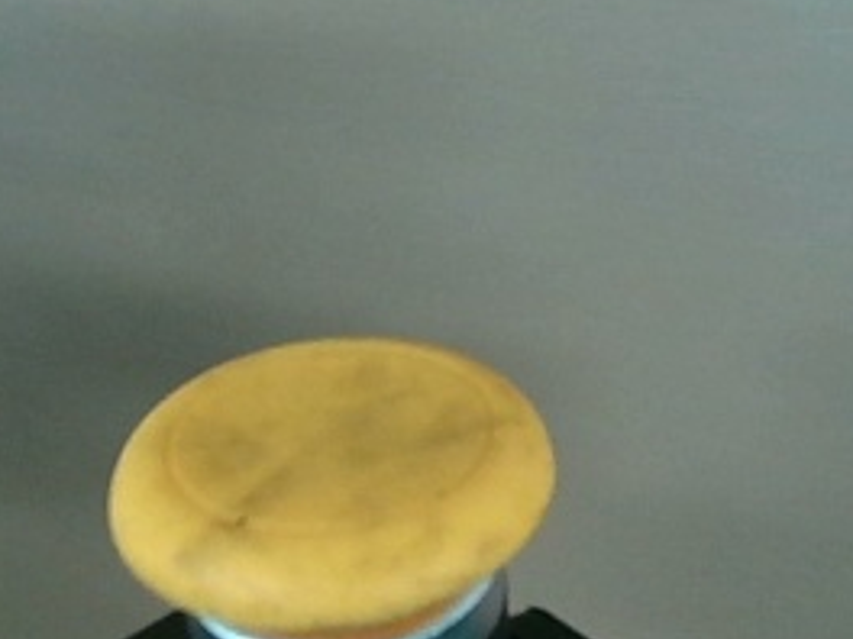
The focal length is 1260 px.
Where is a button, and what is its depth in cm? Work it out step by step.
Position in the image: (334, 495)
Endpoints: (111, 493), (554, 493)
Apparent size = 554 − 111 = 443 px
Physical size ≈ 4.1 cm
Depth = focal length × physical size ÷ apparent size = 1260 × 4.1 ÷ 443 = 11.7 cm
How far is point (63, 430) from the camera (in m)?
0.310
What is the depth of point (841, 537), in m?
0.300
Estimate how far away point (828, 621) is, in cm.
30.2
